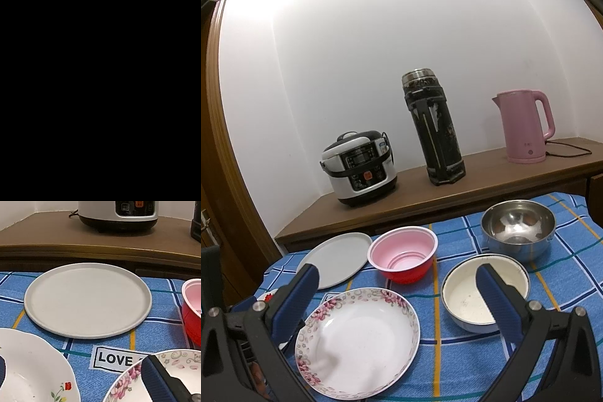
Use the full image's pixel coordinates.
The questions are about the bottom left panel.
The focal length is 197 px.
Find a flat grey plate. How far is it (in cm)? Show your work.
Location: (88, 299)
Endpoints: (23, 301), (152, 301)
Size in the image = 152 − 23 = 129 px
Physical size ≈ 20.0 cm
Distance = focal length × physical size ÷ size in the image = 197 × 20.0 ÷ 129 = 30.5 cm
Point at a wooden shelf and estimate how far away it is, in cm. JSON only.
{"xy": [134, 242], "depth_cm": 39.1}
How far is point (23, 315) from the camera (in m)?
0.287
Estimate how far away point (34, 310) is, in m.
0.295
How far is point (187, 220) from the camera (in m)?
0.618
